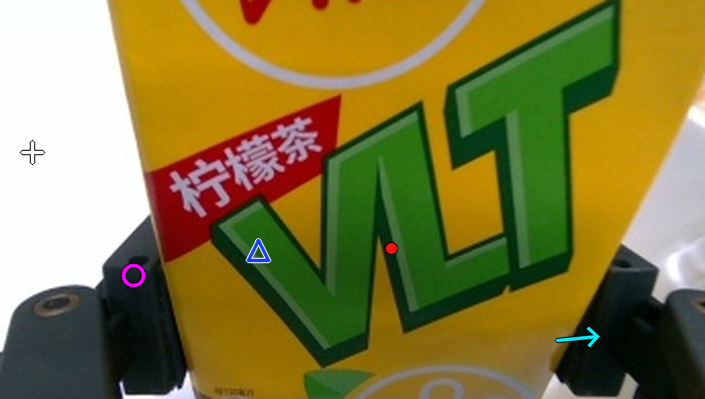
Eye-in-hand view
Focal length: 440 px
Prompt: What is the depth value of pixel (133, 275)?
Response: 6.7 cm from the camera.

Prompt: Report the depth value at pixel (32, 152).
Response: It's 17.1 cm away.

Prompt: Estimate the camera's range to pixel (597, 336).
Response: Its depth is about 7.7 cm.

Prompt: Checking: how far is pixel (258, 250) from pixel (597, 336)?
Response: They're about 6.0 cm apart.

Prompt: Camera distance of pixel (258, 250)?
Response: Around 6.2 cm.

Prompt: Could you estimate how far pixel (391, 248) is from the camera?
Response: 6.3 cm from the camera.

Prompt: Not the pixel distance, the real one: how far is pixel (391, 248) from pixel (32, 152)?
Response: That's roughly 17.6 cm.

